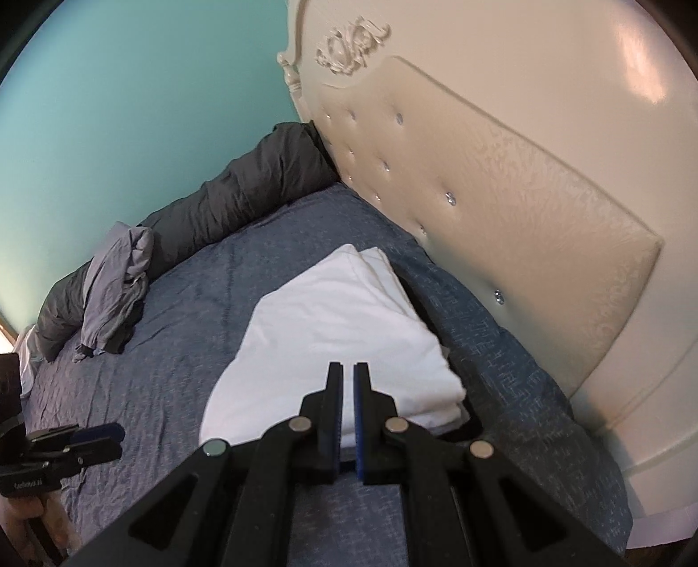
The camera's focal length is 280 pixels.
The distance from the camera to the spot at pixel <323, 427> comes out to 0.073 m.
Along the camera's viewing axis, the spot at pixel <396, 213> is 0.509 m out.
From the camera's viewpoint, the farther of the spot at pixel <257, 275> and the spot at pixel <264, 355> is the spot at pixel <257, 275>.
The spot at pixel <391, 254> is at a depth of 0.477 m.
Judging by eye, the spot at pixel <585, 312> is 0.167 m from the camera.
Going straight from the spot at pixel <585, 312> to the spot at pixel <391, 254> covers 0.342 m.
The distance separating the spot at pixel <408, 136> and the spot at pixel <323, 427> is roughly 0.368 m.
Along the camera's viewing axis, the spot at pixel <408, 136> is 0.331 m out.
